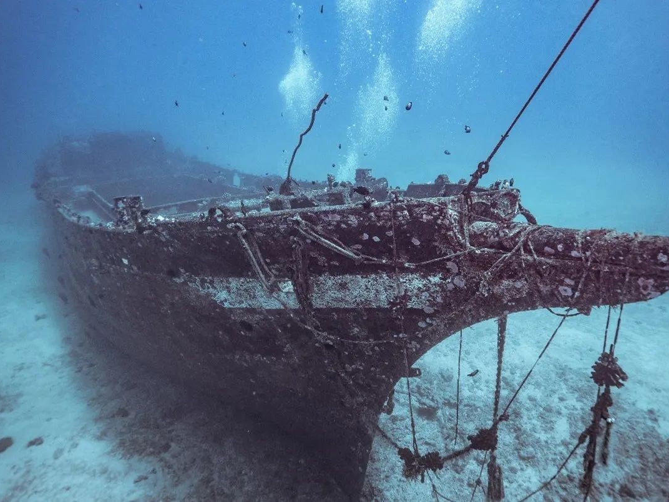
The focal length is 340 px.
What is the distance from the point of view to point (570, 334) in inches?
397

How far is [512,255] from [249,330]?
3.38 metres

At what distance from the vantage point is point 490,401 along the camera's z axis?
23.1 ft

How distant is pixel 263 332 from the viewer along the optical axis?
14.9 feet

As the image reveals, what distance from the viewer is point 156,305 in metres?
5.67

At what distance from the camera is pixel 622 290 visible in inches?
87.1

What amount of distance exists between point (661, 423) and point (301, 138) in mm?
8782

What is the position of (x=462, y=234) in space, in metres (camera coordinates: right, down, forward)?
(1.17, -0.15, 2.97)

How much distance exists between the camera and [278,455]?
539 cm

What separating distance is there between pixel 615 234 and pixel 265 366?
14.2 feet

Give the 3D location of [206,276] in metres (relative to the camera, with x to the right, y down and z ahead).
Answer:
(-1.62, 0.33, 4.53)

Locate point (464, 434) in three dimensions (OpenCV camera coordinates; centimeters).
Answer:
(251, 351, 629)

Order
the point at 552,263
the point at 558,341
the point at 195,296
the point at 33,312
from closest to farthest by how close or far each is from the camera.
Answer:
the point at 552,263 → the point at 195,296 → the point at 558,341 → the point at 33,312

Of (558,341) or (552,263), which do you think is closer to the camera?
(552,263)

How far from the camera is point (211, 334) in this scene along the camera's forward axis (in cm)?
511

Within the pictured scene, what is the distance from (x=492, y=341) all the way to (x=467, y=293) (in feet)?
25.8

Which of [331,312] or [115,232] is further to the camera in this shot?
[115,232]

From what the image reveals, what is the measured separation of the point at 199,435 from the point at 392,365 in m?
4.17

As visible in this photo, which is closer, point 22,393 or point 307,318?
point 307,318

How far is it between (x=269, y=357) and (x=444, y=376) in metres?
5.04

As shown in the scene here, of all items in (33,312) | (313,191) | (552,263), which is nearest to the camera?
(552,263)

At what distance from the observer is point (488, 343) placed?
9.70 m

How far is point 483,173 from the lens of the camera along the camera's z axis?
10.3 ft
